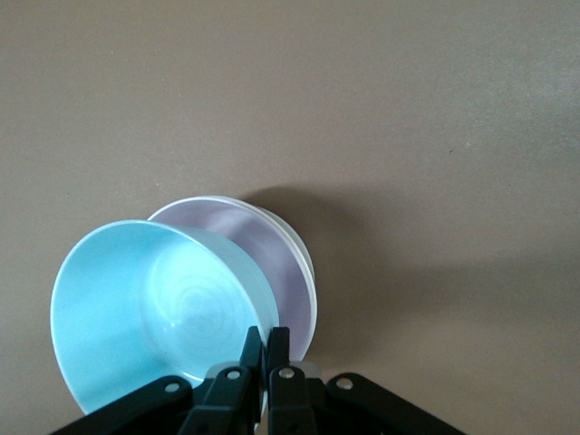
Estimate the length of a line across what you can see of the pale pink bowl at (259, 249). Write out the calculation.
True span ≈ 10.0 cm
Edge pixels: (194, 197), (316, 318)
Span in the image = √((316 - 194)² + (318 - 197)²) = 172 px
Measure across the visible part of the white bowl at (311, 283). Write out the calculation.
True span ≈ 10.0 cm
Edge pixels: (194, 197), (316, 318)
Span in the image = √((316 - 194)² + (318 - 197)²) = 172 px
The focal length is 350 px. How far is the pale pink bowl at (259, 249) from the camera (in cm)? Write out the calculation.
Depth = focal length · true span / span in the image = 350 · 10.0 / 172 = 20.3 cm
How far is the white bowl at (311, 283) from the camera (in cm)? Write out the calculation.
Depth = focal length · true span / span in the image = 350 · 10.0 / 172 = 20.3 cm
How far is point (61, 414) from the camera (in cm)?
31.9
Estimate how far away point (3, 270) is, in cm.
31.1
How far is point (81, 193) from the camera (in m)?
0.27
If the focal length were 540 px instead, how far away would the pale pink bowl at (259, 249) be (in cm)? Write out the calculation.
Depth = focal length · true span / span in the image = 540 · 10.0 / 172 = 31.4 cm
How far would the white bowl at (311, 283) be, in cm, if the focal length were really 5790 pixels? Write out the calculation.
Depth = focal length · true span / span in the image = 5790 · 10.0 / 172 = 336.6 cm
